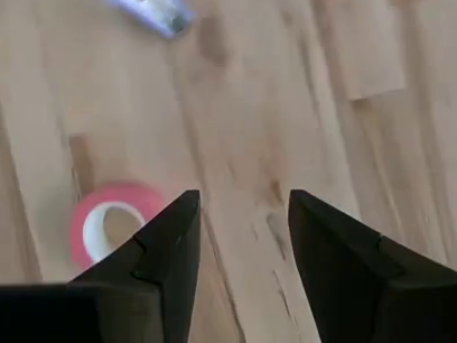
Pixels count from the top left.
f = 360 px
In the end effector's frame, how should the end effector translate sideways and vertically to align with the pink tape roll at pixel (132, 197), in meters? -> 0.062 meters left, then 0.056 meters down
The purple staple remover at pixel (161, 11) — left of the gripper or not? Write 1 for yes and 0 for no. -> 1
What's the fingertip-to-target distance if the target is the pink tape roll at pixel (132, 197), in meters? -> about 0.132 meters
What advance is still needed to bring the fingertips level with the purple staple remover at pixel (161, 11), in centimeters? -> about 13.8 centimeters
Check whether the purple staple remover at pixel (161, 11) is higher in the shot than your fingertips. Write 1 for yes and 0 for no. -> 1
